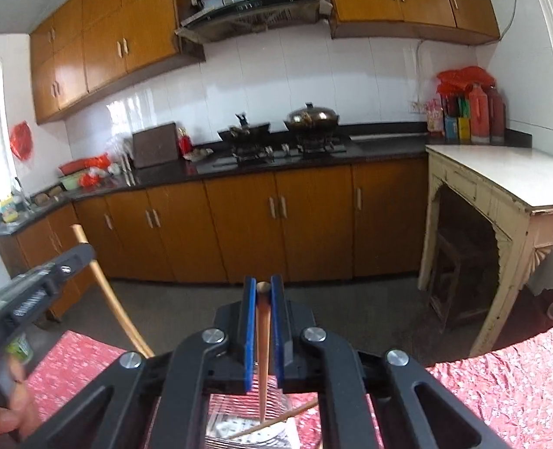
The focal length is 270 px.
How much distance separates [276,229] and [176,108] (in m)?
1.183

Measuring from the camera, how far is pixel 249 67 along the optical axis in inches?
61.44

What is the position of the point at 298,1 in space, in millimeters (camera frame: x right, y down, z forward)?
(131, -1128, 1001)

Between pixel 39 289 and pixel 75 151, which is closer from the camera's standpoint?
pixel 39 289

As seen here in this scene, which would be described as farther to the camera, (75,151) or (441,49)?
(75,151)

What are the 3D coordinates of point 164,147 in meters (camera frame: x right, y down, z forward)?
(-0.816, -0.565, 1.789)

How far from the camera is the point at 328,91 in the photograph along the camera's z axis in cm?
156.4

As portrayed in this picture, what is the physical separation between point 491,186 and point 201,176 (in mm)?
1268

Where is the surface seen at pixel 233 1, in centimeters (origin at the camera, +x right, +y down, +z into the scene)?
(-20.6, -115.1, 101.1)

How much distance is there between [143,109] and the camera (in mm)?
1761

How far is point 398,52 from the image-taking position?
1372 mm

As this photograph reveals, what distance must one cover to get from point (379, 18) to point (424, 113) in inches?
29.57

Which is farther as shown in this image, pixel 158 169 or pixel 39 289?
pixel 158 169

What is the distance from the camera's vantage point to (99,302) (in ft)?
5.065

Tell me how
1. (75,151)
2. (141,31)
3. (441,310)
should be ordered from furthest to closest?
(75,151), (141,31), (441,310)

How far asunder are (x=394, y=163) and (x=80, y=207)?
6.635 feet

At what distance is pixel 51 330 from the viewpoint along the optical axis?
1.236 m

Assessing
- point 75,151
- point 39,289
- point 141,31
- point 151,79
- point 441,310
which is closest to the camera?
point 39,289

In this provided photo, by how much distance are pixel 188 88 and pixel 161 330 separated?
1611 mm

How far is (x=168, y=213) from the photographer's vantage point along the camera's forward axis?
57.17 inches

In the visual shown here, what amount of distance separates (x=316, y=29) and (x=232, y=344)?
187.6 centimetres

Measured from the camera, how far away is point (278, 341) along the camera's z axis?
0.263ft

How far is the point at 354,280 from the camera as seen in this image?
1.533 meters
